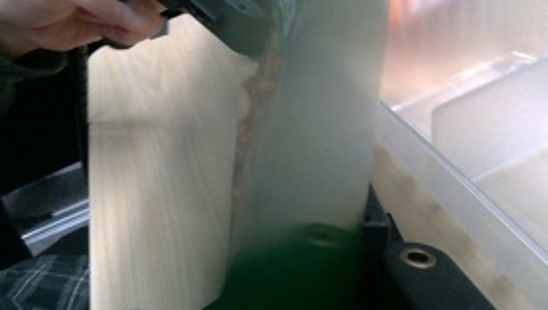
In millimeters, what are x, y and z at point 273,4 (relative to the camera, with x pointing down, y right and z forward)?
(-62, 0, 177)

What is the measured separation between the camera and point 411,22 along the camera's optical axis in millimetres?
262

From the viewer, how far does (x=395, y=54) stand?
0.270m

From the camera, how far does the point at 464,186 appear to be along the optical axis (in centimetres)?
18.0

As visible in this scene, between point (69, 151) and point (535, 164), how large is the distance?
106.3 centimetres

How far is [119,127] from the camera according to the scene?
1.197 feet

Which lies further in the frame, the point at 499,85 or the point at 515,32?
the point at 515,32

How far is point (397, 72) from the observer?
279 mm

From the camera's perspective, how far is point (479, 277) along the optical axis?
0.198 m

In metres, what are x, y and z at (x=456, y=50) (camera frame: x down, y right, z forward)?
(-0.070, 0.122, 0.286)

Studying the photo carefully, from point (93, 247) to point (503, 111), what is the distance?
0.817 feet

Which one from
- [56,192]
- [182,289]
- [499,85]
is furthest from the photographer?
[56,192]

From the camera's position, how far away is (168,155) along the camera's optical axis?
1.054 ft

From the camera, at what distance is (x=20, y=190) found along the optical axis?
117.7cm

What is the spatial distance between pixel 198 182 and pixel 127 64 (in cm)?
21.9

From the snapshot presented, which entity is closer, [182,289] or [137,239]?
[182,289]

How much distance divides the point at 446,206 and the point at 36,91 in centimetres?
96.1

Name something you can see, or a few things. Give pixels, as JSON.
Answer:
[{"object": "bag", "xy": [322, 115]}]
